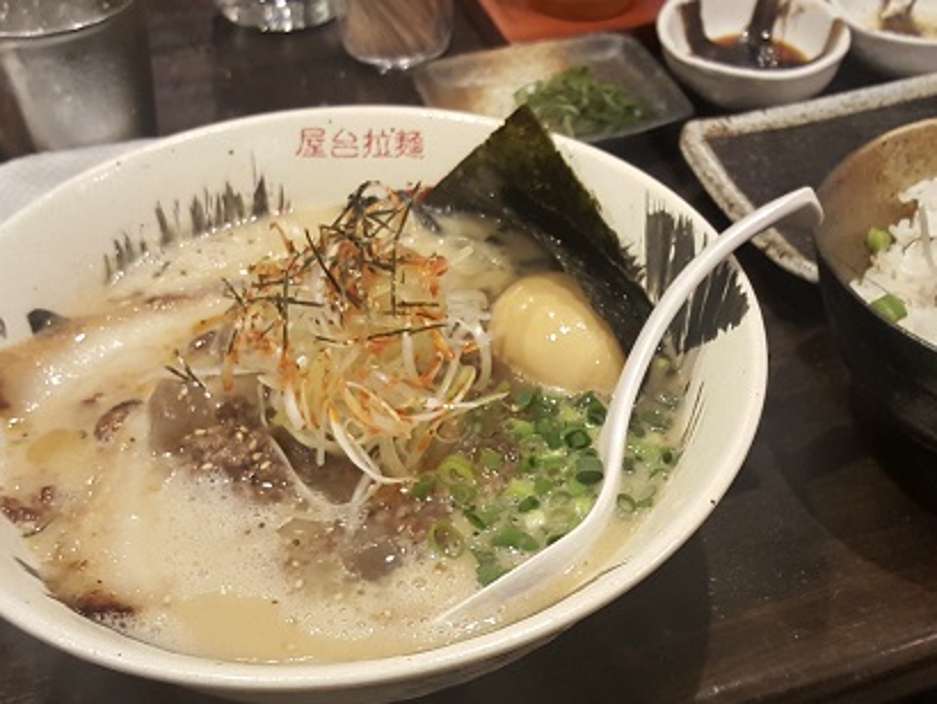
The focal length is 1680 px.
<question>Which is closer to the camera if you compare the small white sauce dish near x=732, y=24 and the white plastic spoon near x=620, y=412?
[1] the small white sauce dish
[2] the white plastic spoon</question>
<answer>[2] the white plastic spoon</answer>
